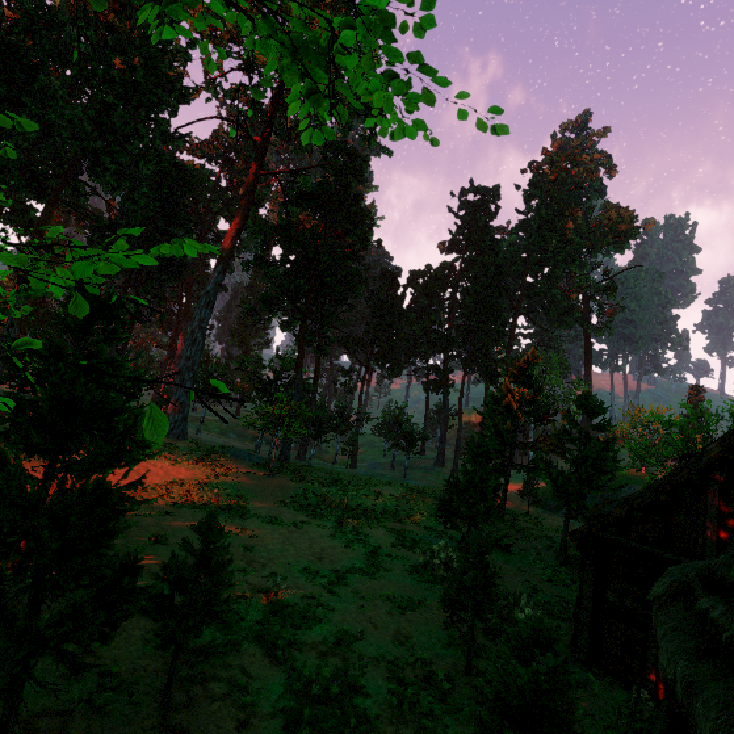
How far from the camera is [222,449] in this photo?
31.4 meters

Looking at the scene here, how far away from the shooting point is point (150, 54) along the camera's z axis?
33484 mm

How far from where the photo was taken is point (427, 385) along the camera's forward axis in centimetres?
4921

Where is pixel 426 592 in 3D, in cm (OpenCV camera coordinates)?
(232, 869, 1656)

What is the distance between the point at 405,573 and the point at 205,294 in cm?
2553

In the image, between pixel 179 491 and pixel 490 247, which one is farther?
pixel 490 247

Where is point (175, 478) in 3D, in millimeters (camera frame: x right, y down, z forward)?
(-10807, 6297, 24686)

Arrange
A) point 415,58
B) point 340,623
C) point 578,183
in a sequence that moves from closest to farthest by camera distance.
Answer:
point 415,58
point 340,623
point 578,183

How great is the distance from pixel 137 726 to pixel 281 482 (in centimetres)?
1916

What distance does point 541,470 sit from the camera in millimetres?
22902

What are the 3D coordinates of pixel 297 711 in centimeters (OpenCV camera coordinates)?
(-138, 695, 893)

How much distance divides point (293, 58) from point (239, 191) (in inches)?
2005

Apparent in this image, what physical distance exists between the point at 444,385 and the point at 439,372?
247 cm

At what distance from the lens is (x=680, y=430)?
23.5m

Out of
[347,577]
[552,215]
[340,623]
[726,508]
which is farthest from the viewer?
[552,215]

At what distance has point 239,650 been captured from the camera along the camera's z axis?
11.1 metres

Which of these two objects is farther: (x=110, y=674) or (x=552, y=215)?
(x=552, y=215)

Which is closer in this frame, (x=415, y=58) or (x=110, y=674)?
(x=415, y=58)

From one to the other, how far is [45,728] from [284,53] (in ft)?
39.5

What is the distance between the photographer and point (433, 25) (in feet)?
13.2

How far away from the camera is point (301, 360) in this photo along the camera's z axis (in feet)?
116

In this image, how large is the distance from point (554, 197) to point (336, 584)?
51.0 metres

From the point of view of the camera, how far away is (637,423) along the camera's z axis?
4383 cm
